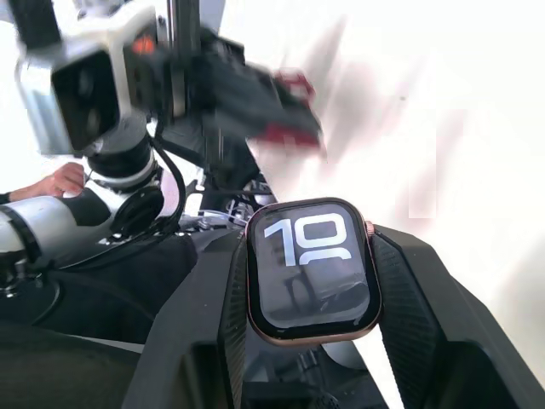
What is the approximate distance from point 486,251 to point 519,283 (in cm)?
1.5

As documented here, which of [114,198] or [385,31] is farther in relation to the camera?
[114,198]

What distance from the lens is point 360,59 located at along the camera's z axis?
20.7cm

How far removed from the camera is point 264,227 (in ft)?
0.32

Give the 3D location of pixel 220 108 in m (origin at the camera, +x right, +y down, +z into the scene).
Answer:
(-0.024, -0.044, 0.157)

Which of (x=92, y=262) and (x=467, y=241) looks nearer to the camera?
(x=467, y=241)

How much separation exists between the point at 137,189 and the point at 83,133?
191 millimetres

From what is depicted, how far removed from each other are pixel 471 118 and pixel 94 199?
309 mm

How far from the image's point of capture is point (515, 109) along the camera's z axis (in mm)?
118

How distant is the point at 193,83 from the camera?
15.9cm

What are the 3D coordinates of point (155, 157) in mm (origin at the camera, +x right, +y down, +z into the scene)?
(-115, -45, 328)

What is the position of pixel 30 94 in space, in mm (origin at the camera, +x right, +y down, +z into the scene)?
(-91, -41, 124)

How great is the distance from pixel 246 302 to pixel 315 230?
0.03 metres

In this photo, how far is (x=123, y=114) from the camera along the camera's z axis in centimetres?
16.6

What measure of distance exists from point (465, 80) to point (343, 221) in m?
0.09

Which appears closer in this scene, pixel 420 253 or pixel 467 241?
pixel 420 253

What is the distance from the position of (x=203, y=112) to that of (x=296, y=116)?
5.0 cm

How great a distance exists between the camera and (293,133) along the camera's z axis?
142mm

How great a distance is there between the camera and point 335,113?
0.23 meters

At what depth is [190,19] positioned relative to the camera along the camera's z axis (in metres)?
0.15

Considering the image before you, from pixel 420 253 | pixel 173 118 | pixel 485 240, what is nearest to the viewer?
pixel 420 253

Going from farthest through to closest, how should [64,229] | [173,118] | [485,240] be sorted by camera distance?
[64,229] > [173,118] > [485,240]

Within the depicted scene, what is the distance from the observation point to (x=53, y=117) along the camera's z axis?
0.13 m
